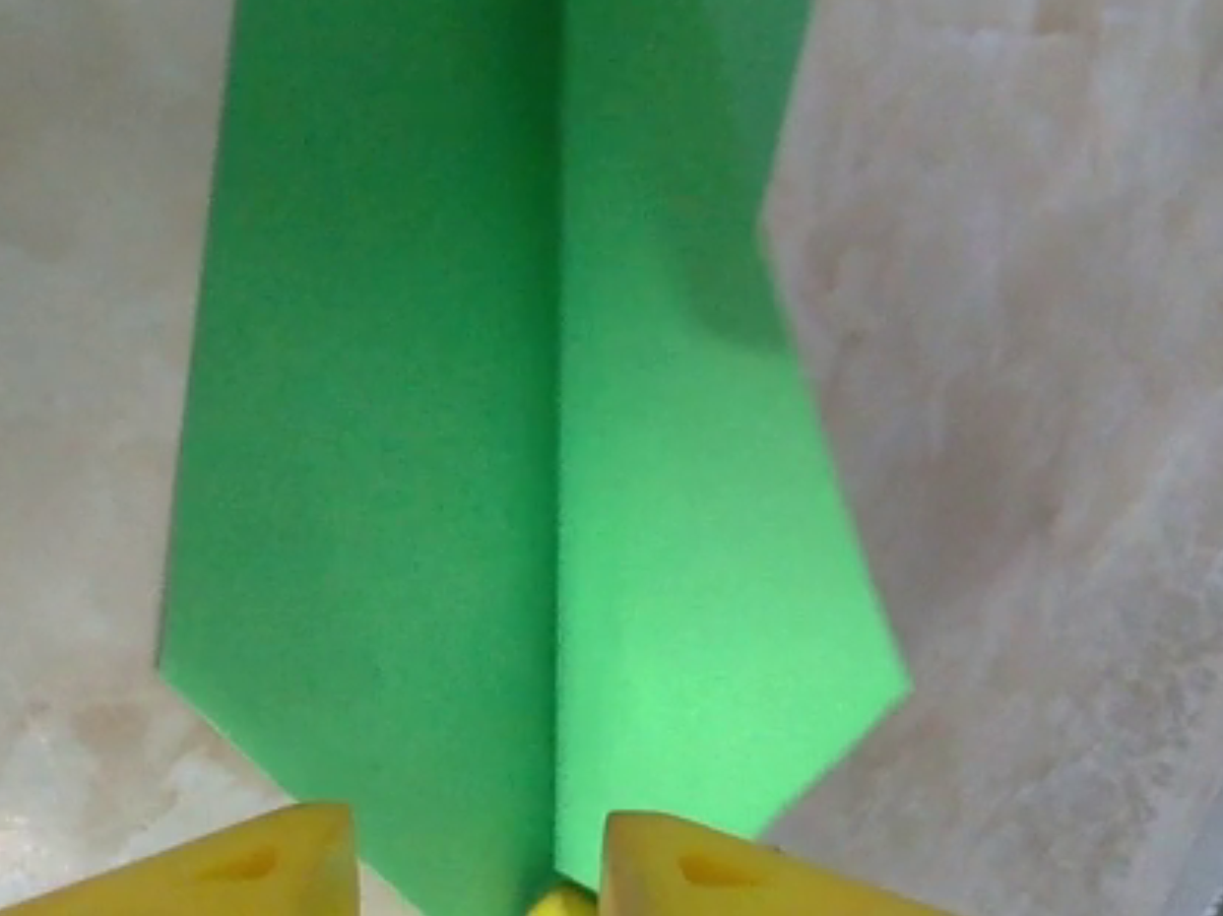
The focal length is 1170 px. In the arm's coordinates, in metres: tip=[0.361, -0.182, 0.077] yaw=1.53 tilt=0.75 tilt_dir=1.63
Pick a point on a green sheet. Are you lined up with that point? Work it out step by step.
Green sheet: pixel (474, 63)
Where the gripper would land if lowered vertically: (124, 589)
Gap right in the image ≈ 0.051 m
Gap up in the image ≈ 0.056 m
Image right, in the arm's axes = (cos(yaw), sin(yaw)) = (cos(1.53), sin(1.53)) = (0.041, 0.999)
Image up, in the arm's axes = (-sin(yaw), cos(yaw)) = (-0.999, 0.041)
Move = gap right * image right + gap up * image up = 0.051 * (0.041, 0.999) + 0.056 * (-0.999, 0.041) = (-0.054, 0.053) m
Target = tip + move = (0.361, -0.182) + (-0.054, 0.053) = (0.307, -0.129) m
Distance to move = sqrt((-0.054)^2 + 0.053^2) = 0.076 m
Lined up (within 0.02 m)? 0.076 >= 0.02, so no
